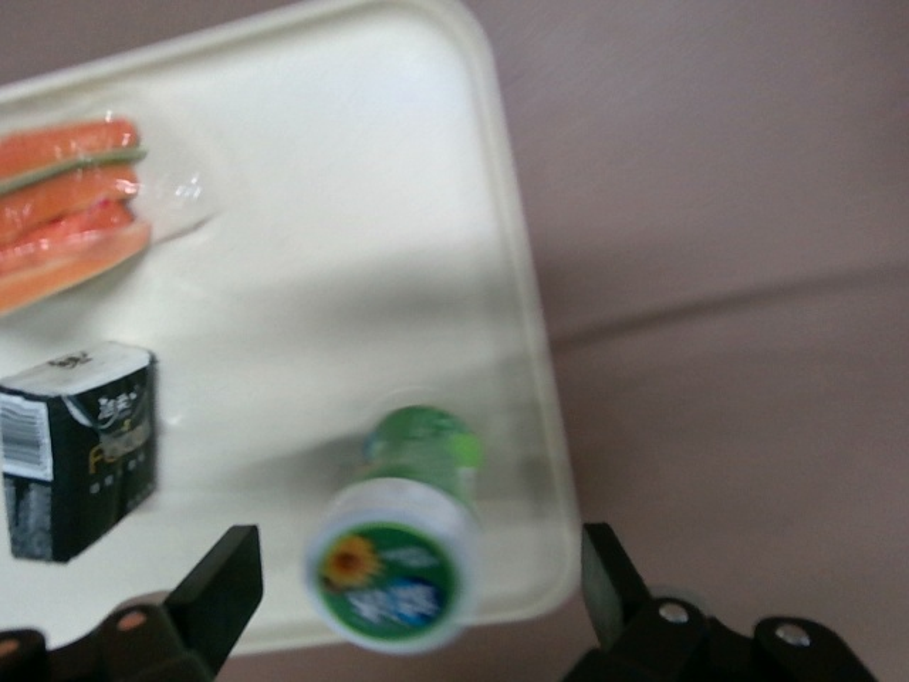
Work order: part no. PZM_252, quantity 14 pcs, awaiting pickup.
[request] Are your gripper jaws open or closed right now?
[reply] My gripper jaws are open.
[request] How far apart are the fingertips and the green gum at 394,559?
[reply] 1.8 centimetres
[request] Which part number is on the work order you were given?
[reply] The part number is PZM_252.
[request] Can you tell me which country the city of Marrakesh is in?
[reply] Morocco
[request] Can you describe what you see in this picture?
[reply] A pale tray on a brownish surface holds a clear bag of orange sticks, a small black packet and a green container with a white lid, with two black gripper jaws at the bottom edge.
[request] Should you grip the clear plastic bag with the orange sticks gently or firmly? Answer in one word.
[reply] Gently
